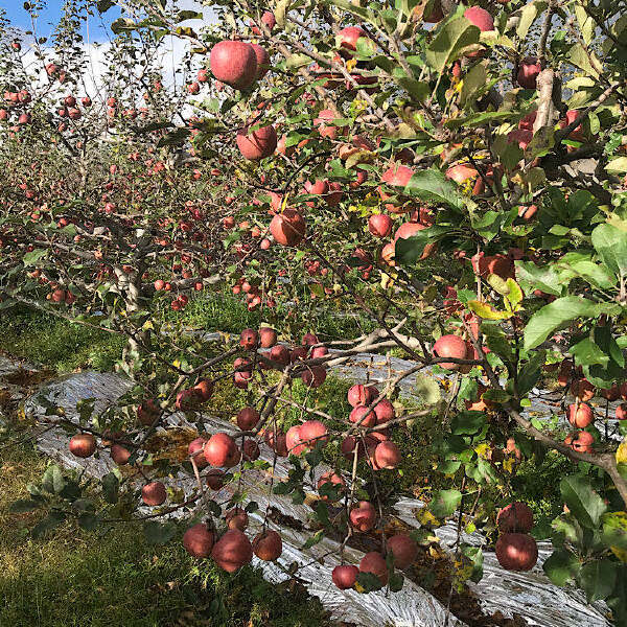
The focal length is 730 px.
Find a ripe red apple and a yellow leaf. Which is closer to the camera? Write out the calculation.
Ripe red apple: pixel (234, 64), depth ~ 122.7 cm
Yellow leaf: pixel (487, 310), depth ~ 100.6 cm
Depths: 100.6 < 122.7
Closer: yellow leaf
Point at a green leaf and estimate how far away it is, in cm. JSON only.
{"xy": [556, 318], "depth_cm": 77.5}
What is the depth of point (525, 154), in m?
1.03
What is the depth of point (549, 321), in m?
0.78
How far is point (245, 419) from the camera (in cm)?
154.9
